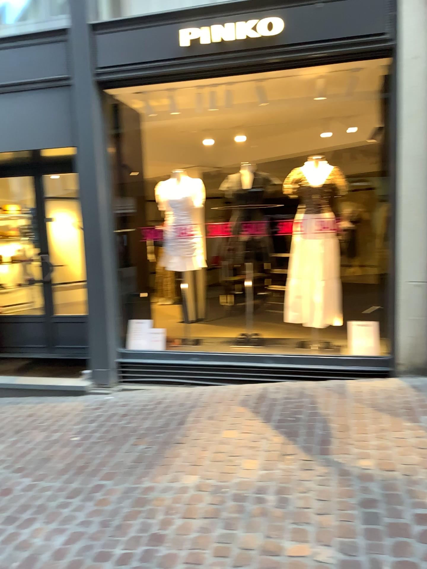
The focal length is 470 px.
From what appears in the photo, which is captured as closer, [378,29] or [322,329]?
[378,29]

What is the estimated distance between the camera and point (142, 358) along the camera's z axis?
447 cm

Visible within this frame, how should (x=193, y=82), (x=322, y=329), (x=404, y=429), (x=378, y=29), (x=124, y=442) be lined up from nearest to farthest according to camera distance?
(x=404, y=429)
(x=124, y=442)
(x=378, y=29)
(x=193, y=82)
(x=322, y=329)

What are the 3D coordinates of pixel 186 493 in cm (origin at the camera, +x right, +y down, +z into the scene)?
(-14, 113, 249)

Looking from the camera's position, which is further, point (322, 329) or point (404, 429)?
point (322, 329)

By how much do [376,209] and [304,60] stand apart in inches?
52.9

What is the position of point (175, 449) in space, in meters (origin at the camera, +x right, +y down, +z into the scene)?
(-0.24, 1.09, 3.02)

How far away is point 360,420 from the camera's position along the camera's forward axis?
311 centimetres

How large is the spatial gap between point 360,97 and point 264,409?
9.86 ft

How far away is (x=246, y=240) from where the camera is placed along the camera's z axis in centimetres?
440

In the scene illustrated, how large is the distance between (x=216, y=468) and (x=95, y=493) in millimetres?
678

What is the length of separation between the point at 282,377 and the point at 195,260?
1.38m

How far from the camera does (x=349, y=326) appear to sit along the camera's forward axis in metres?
4.29

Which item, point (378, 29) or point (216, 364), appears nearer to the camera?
point (378, 29)

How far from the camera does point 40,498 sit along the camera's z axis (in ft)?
8.71

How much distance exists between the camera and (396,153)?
3471 mm

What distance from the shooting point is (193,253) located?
4.57 meters

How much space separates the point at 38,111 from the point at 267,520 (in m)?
3.88

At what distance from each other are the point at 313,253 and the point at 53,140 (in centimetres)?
259

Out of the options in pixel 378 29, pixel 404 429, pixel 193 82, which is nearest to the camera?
pixel 404 429

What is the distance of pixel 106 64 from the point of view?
13.6 ft

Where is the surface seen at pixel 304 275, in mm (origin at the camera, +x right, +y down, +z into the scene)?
(841, -24, 4324)

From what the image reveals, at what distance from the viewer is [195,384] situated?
4344mm
